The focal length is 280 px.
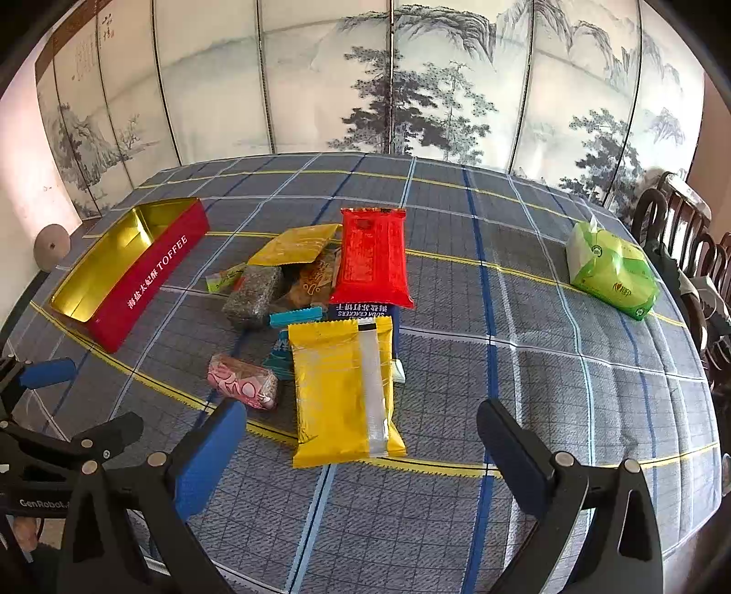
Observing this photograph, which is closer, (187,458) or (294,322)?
(187,458)

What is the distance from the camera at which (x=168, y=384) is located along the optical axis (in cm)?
19.4

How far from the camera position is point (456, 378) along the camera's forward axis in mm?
201

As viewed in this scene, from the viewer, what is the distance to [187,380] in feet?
0.647

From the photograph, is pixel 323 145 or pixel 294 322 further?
pixel 323 145

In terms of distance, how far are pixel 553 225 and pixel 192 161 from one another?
139.6 centimetres

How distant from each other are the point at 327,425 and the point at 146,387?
172 mm

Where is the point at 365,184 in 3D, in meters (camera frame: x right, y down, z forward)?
(0.008, -0.212, 0.418)

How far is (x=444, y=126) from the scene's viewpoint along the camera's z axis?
80.0 centimetres

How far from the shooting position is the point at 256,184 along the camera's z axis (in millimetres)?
444

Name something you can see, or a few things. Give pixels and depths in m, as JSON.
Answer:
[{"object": "grey block", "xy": [254, 294], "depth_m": 0.224}, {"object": "painted folding screen", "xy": [365, 77], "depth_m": 0.695}, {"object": "red pack", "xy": [373, 257], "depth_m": 0.220}, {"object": "yellow pack", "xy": [343, 389], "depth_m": 0.173}, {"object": "checked tablecloth", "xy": [548, 365], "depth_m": 0.200}, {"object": "pink pack", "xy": [241, 381], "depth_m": 0.167}]

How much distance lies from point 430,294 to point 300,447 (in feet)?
0.578

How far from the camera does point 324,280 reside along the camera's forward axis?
0.798 feet

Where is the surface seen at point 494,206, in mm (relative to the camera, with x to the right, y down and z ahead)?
(213, -175, 387)

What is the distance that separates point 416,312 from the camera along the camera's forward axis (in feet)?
0.800

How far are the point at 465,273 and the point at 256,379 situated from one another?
0.225 meters

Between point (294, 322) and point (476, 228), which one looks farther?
point (476, 228)

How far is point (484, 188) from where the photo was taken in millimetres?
431
